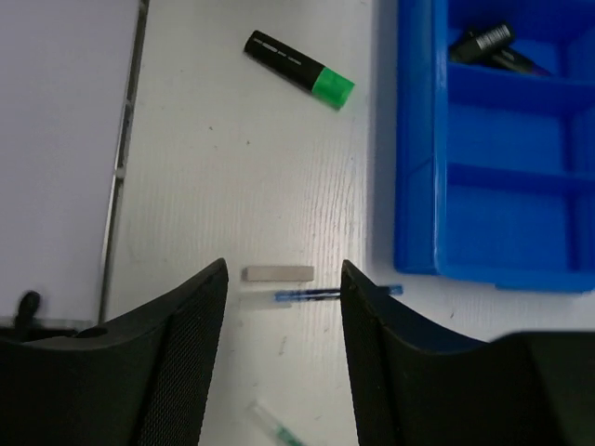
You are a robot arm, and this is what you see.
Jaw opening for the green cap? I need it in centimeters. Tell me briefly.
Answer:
Probably around 3.1 cm.
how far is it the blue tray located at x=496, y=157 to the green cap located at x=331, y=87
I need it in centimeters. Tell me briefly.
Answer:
17.4 cm or so.
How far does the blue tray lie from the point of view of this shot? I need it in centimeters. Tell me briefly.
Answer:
Estimated at 34.9 cm.
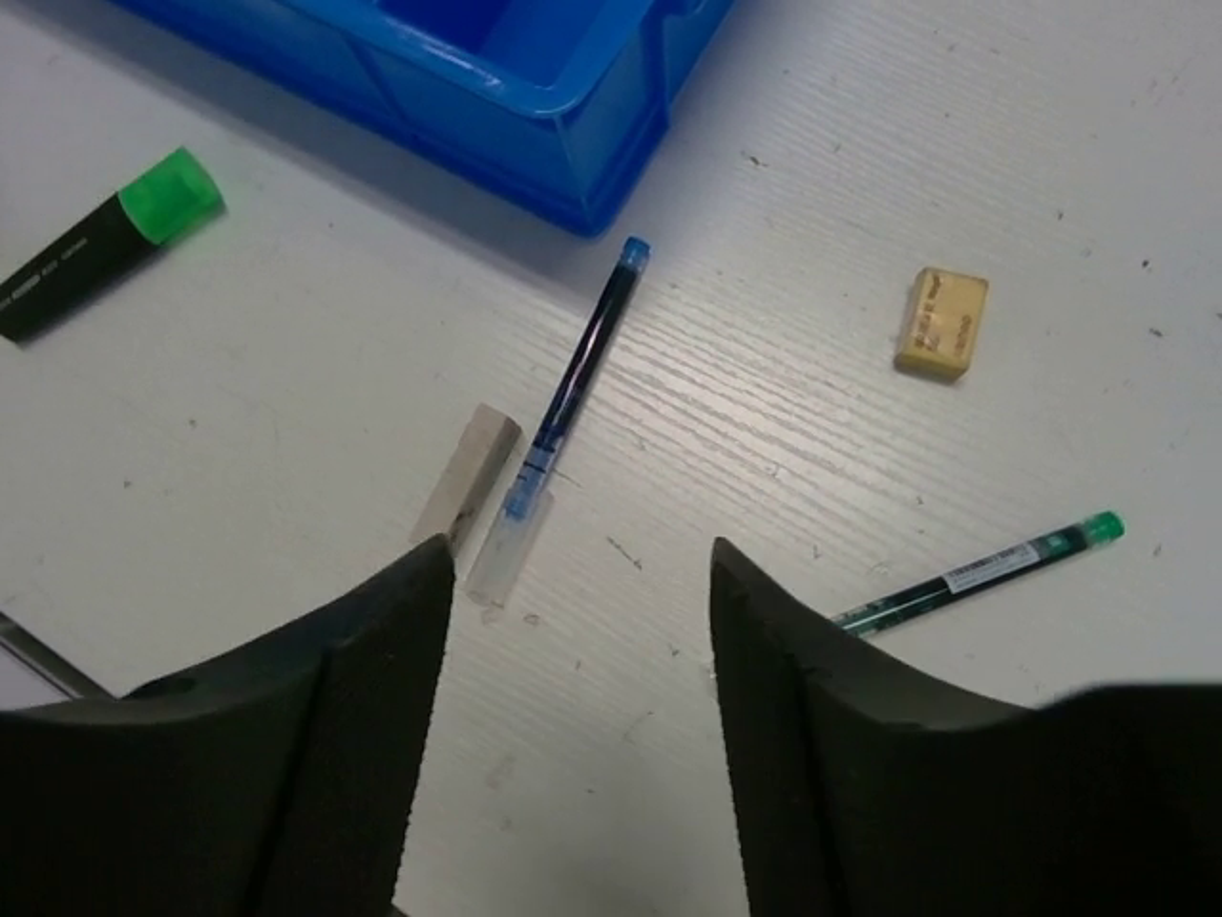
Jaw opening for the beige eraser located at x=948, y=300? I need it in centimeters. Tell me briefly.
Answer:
Probably around 2.3 cm.
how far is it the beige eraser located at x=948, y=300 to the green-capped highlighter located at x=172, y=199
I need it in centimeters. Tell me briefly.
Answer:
29.5 cm or so.
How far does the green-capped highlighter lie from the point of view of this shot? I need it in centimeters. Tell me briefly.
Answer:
Estimated at 29.4 cm.
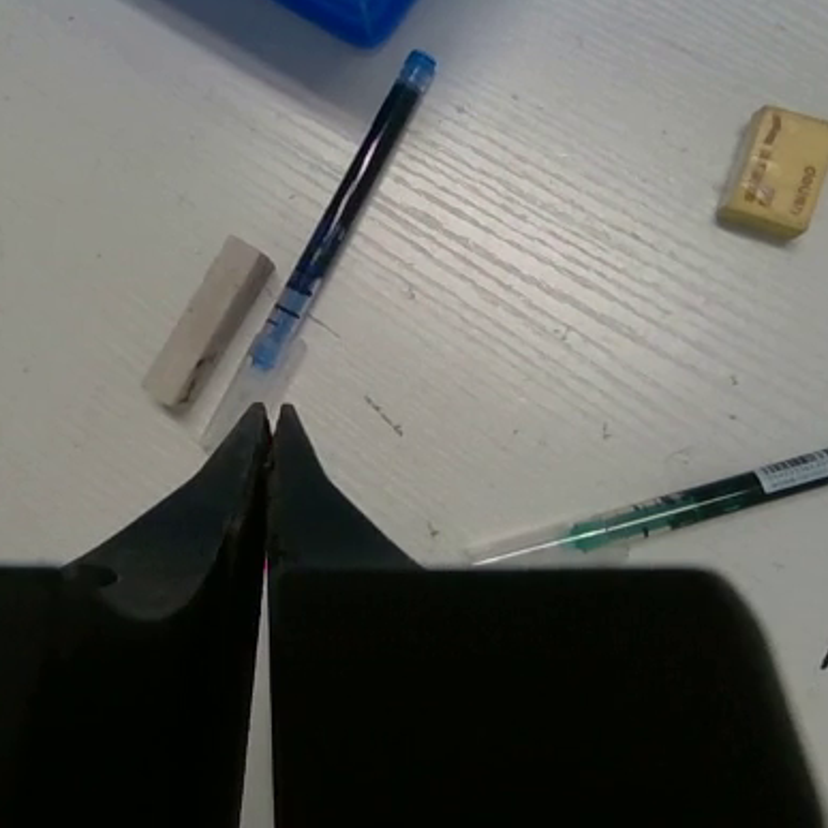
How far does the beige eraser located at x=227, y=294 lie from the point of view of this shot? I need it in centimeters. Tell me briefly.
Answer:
Estimated at 25.1 cm.
